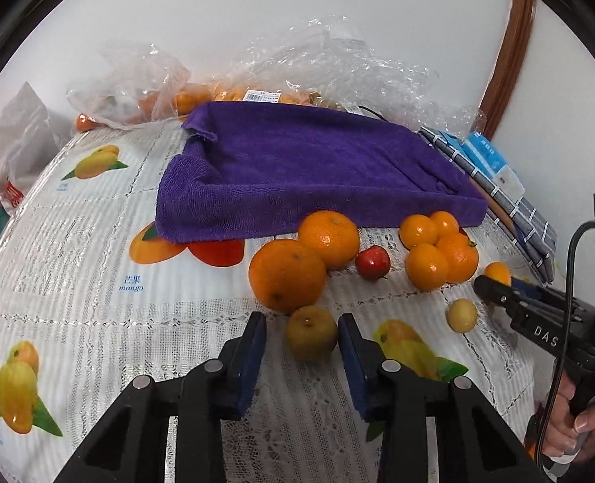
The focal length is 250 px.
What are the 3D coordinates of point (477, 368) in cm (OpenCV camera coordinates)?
(12.7, 8.7, 12.0)

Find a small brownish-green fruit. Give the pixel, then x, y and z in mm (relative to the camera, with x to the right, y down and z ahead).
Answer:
[311, 337], at (6, 43, 103)

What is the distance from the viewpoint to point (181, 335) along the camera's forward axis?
111 mm

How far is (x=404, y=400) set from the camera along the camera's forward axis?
57 millimetres

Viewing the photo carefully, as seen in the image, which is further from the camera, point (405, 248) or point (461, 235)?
point (405, 248)

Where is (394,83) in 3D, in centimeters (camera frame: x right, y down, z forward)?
(20.5, -34.3, 41.7)

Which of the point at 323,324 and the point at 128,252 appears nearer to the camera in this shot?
the point at 323,324

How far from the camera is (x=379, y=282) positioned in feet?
0.535

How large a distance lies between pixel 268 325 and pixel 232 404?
0.065 metres

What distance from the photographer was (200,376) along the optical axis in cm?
6.8

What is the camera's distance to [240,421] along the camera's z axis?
86 mm

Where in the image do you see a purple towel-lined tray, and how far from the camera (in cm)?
[305, 172], 23.3 cm

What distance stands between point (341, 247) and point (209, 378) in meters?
0.105

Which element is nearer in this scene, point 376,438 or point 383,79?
point 376,438

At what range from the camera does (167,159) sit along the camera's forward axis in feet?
0.722

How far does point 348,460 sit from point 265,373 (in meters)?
0.062

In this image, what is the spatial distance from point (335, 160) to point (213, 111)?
0.162m

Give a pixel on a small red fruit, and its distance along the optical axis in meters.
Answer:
(372, 261), 0.152 meters

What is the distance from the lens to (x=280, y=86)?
0.355 m

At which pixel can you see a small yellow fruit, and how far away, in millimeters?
(461, 314), 137 millimeters

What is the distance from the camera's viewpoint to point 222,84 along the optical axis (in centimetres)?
34.0
